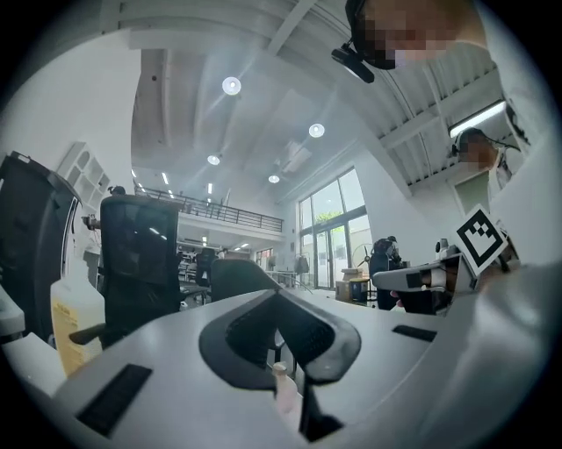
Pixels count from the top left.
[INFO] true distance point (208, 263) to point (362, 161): 5.46 meters
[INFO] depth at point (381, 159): 1.66 meters
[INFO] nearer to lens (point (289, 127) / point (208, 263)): point (208, 263)
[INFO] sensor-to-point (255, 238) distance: 6.76 meters
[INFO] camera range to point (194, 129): 4.33 meters
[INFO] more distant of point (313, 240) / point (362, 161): point (313, 240)
